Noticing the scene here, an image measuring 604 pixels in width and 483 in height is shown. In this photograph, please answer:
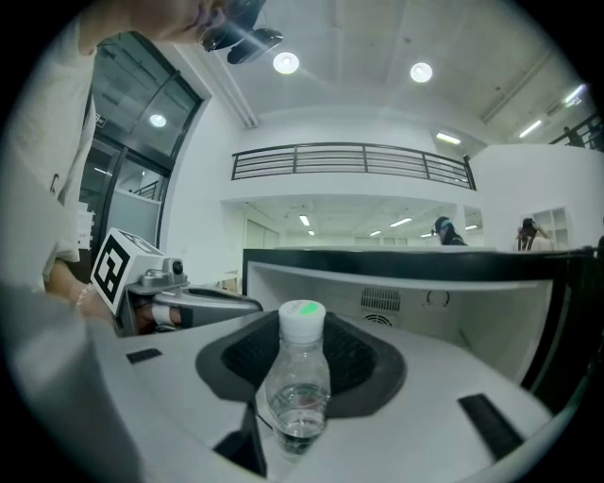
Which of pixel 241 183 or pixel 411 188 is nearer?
pixel 411 188

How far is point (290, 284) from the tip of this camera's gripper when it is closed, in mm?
219

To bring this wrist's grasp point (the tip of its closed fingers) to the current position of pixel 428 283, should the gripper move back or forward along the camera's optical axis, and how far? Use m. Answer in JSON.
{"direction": "back", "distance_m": 0.020}

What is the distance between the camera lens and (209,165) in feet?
8.111

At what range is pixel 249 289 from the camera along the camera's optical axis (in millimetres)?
244

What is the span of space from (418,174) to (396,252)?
393.5 centimetres

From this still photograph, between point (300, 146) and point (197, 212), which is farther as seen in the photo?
point (300, 146)

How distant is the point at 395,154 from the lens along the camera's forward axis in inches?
105.94

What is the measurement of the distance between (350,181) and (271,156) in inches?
77.96

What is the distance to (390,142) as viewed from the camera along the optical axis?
2763 millimetres

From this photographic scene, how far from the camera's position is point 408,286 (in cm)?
9.7

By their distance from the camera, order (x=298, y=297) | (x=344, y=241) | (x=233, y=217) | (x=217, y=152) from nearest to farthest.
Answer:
(x=298, y=297) → (x=217, y=152) → (x=233, y=217) → (x=344, y=241)

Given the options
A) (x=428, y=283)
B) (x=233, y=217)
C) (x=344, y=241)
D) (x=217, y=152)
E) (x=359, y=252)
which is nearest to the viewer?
(x=428, y=283)

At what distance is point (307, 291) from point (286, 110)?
462.6 cm

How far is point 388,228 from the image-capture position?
5233 mm

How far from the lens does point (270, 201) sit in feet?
12.691

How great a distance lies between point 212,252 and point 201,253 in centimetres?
33.8

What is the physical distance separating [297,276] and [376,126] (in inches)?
173.78

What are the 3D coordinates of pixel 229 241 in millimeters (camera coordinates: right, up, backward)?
(-1924, 25, -3412)

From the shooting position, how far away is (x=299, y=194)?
2730 millimetres

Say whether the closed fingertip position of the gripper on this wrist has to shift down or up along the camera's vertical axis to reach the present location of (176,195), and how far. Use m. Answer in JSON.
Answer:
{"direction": "up", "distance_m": 0.825}

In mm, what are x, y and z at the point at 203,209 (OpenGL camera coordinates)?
(-2032, 647, -2467)

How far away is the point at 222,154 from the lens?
2.767m

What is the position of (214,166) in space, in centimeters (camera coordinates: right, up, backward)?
(-198.0, 167.0, -261.0)

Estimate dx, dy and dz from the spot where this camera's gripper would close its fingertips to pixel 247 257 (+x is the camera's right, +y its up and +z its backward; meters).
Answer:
(-0.098, 0.025, -0.144)

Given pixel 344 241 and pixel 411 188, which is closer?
pixel 411 188

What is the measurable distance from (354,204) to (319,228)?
10.182ft
